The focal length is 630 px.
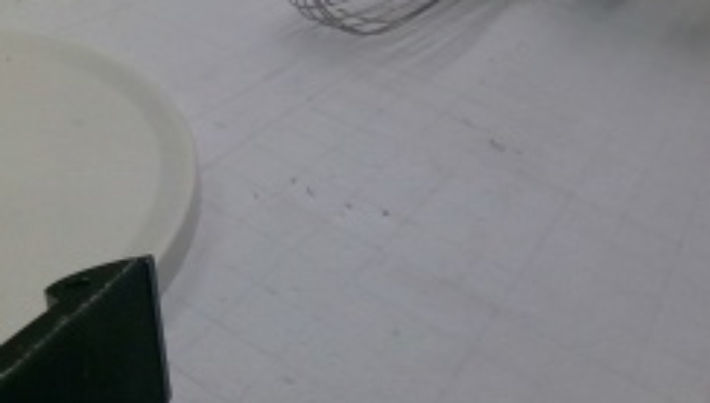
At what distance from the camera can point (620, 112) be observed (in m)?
0.325

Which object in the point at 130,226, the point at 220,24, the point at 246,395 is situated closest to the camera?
the point at 246,395

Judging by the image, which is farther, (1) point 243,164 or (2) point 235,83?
(2) point 235,83

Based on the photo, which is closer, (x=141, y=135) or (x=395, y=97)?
(x=141, y=135)

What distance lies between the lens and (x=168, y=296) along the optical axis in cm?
19.9

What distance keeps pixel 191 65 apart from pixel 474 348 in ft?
0.656

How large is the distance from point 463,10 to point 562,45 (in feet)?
0.220

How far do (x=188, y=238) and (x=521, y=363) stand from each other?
11.6 centimetres

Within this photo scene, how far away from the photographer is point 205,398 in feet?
0.561

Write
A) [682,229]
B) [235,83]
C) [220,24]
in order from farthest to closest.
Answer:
[220,24] → [235,83] → [682,229]

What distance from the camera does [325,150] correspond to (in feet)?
0.887

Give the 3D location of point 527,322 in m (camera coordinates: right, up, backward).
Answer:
(0.057, -0.040, -0.204)

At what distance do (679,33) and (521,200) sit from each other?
0.245 metres

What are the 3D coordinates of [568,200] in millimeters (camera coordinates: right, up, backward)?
(89, 1, -260)

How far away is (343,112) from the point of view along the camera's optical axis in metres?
0.296

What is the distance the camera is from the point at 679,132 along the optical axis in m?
0.315

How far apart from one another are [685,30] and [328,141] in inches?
11.56

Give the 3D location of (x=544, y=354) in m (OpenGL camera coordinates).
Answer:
(0.060, -0.049, -0.194)

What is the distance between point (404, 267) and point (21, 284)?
0.117m

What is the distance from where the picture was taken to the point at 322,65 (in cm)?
32.8

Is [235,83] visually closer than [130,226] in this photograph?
No

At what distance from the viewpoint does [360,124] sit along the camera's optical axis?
0.946 ft

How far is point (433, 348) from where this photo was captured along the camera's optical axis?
192 millimetres
